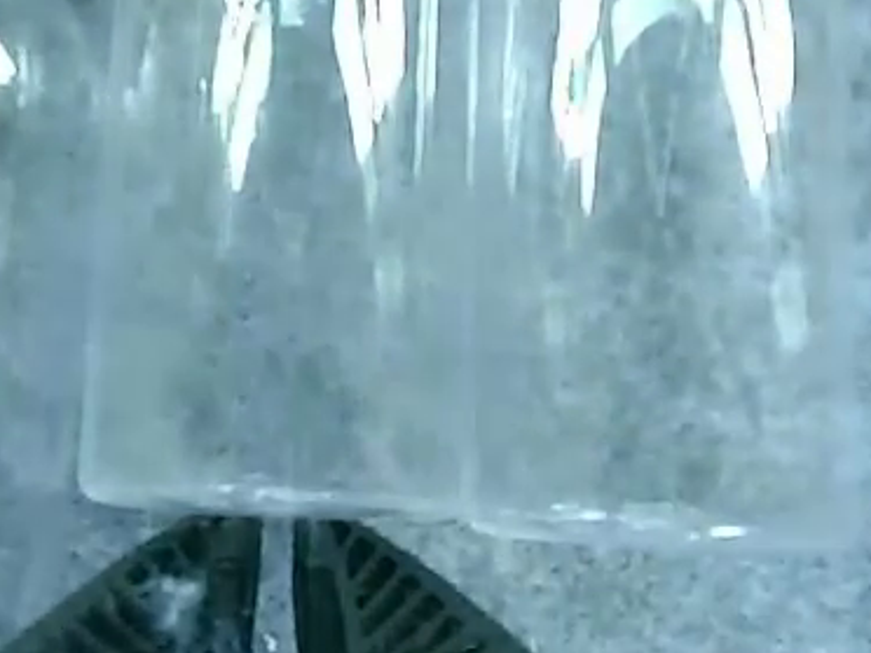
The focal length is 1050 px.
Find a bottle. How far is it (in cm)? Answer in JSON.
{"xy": [277, 235], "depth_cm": 14.0}
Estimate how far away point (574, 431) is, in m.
0.138
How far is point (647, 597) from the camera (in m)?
0.136
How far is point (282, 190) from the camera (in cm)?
14.1
